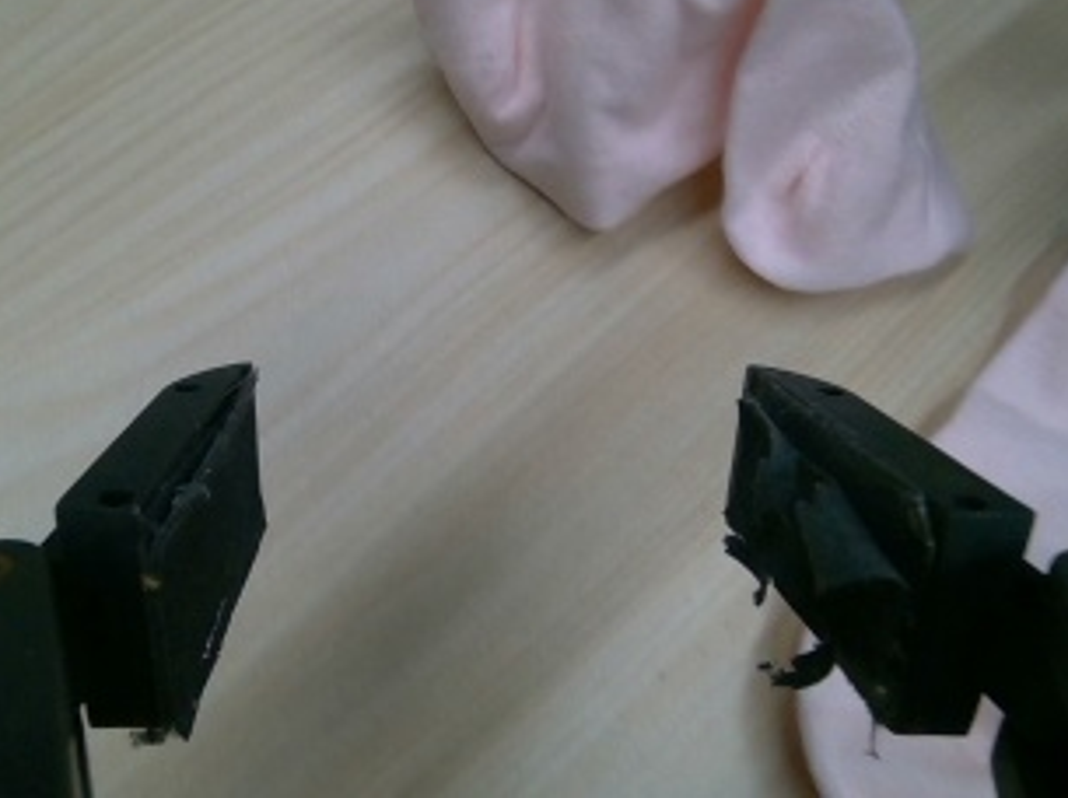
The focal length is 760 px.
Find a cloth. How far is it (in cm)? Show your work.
Pixel: (635, 64)
Edge pixels: (474, 124), (926, 124)
Apparent size = 926 - 474 = 452 px
Physical size ≈ 10.0 cm
Depth = focal length * physical size / apparent size = 760 * 10.0 / 452 = 16.8 cm
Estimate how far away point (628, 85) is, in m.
0.161
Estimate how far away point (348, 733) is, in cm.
14.4
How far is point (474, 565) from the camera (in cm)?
15.7
